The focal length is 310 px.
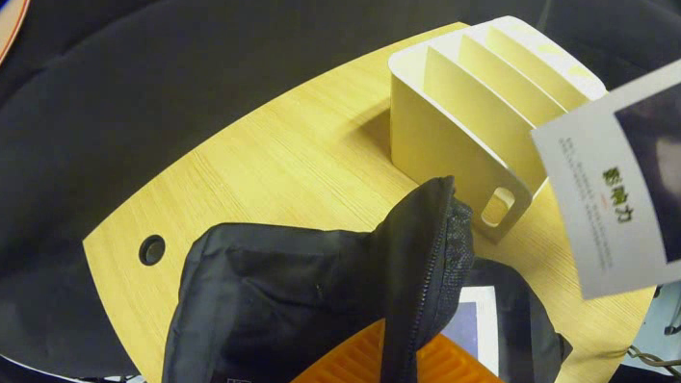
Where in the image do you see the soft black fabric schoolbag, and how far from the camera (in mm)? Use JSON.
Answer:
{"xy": [277, 305], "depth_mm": 316}

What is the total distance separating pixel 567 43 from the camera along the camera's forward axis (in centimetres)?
75.3

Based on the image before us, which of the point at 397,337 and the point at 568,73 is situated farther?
the point at 568,73

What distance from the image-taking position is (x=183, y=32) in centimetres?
34.3

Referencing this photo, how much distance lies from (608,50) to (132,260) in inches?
64.77

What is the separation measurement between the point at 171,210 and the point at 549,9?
3.654 feet

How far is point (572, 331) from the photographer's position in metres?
0.306

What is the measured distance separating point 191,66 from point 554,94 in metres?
0.589

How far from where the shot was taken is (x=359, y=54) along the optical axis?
2.133 ft

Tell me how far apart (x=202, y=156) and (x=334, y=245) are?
344mm

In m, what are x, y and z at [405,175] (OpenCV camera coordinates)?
(0.104, -0.029, 0.481)

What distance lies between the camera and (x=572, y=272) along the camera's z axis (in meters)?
0.356

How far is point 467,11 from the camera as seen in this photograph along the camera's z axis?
656mm

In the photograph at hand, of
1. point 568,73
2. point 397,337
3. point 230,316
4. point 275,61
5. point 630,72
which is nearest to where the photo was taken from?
point 397,337

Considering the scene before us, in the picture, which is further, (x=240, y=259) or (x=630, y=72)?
(x=630, y=72)

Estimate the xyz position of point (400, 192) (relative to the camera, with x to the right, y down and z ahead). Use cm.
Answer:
(9.1, 0.2, 46.4)

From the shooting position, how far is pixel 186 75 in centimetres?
41.0

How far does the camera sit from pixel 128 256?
1.439 feet
